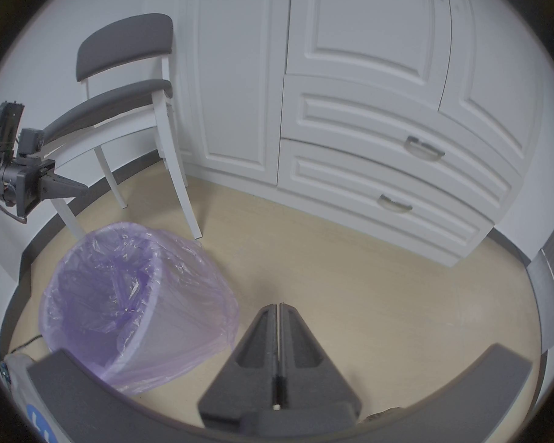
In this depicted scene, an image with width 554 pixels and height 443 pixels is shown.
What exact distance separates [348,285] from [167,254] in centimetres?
42.6

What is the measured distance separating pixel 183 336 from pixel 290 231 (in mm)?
435

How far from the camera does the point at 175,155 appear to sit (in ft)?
1.004

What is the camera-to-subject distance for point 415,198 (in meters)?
0.379

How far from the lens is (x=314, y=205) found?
576mm

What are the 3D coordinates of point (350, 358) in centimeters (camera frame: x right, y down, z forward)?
(16.3, 30.0, 25.9)

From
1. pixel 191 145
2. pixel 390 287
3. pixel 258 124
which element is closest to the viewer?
pixel 390 287

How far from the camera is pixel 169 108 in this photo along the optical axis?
456 mm

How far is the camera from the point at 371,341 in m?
0.282

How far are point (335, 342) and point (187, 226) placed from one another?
568mm

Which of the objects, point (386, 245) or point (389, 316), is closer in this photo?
point (389, 316)

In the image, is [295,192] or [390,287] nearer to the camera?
[390,287]

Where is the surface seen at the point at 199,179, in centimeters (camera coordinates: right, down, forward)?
(-40.9, -22.7, 77.3)

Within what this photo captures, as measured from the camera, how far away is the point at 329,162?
44.6 cm

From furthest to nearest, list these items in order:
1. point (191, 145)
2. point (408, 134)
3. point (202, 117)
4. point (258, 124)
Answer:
point (191, 145), point (202, 117), point (258, 124), point (408, 134)

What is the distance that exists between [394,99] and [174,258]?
53.4 centimetres

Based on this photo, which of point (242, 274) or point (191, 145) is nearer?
point (242, 274)

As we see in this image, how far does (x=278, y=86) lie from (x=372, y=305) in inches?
25.65

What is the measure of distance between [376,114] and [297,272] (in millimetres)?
460

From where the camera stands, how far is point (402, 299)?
1.174ft

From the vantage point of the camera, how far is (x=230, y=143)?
55.1 cm

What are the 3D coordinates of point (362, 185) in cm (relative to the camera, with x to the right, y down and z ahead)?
(26.2, -10.9, 44.0)

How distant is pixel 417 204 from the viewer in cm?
38.4
